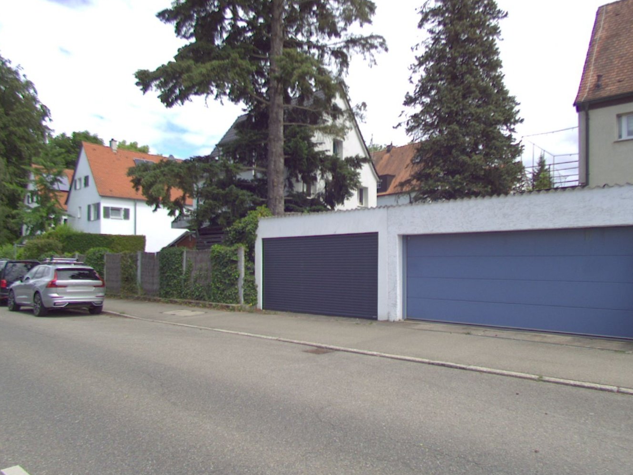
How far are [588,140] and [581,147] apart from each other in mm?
308

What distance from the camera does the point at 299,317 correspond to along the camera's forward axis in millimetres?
14639

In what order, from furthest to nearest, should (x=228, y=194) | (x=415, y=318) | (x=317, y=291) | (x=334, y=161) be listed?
(x=334, y=161) > (x=228, y=194) > (x=317, y=291) > (x=415, y=318)

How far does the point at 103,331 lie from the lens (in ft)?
41.0

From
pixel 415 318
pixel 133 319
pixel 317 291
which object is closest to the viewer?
pixel 415 318

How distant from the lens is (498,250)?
10756mm

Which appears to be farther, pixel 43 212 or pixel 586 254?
pixel 43 212

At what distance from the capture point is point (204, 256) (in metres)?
17.3

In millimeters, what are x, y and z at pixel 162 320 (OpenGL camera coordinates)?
(-4879, -2557, -15209)

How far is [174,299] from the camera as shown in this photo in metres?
18.2

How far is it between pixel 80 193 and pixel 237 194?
28.3 metres

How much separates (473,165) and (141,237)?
31057mm

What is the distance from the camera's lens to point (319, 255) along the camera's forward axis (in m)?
14.2

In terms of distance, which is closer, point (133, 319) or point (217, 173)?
point (133, 319)

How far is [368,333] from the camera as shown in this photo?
36.1 feet

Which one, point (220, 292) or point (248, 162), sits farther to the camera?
point (248, 162)

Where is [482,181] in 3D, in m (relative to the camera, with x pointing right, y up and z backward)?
(7.81, 2.55, -22.05)

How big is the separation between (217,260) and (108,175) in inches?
1175

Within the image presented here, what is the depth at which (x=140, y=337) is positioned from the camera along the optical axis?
11410 mm

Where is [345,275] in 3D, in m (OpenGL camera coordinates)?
(0.82, -1.06, -13.44)

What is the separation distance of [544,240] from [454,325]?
2861 mm

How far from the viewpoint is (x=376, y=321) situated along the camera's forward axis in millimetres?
12666

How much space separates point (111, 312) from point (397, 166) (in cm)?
3058
